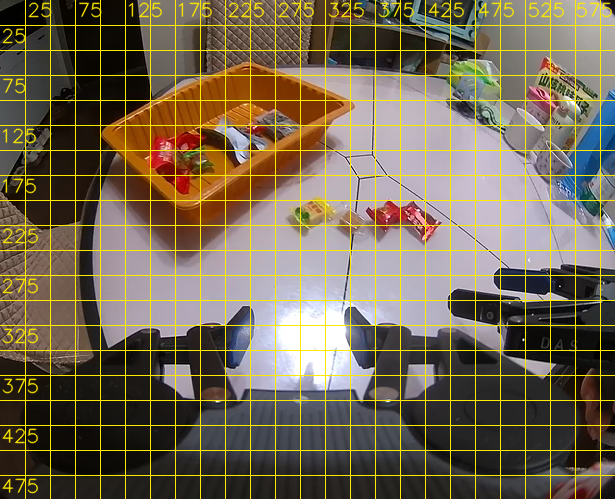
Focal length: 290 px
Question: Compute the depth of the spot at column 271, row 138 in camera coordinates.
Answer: About 39.1 cm from the camera.

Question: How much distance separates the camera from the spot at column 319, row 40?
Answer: The spot at column 319, row 40 sits about 94.6 cm away.

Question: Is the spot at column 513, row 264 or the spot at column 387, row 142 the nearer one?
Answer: The spot at column 513, row 264, it seems.

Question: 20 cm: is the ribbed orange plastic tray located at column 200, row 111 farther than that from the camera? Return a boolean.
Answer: True

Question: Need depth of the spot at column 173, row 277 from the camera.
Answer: 26.2 cm from the camera.

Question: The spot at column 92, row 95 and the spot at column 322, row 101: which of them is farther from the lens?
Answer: The spot at column 92, row 95 is the more distant one.

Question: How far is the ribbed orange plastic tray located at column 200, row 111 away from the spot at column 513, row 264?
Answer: About 50.8 cm.

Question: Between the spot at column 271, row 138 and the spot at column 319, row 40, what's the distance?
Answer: About 87.5 cm.

